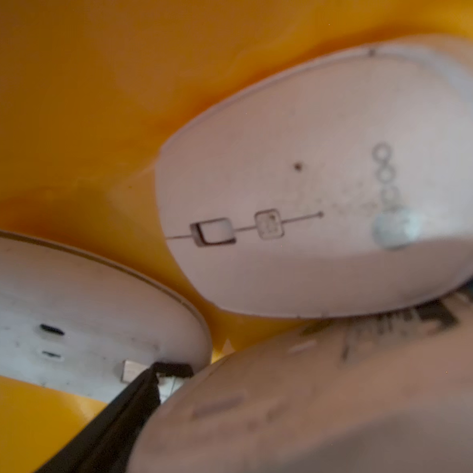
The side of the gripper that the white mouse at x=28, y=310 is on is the left.
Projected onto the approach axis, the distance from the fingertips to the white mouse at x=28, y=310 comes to 0.8cm.
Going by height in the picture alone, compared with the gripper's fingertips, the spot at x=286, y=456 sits lower.
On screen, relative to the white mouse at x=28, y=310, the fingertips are lower.
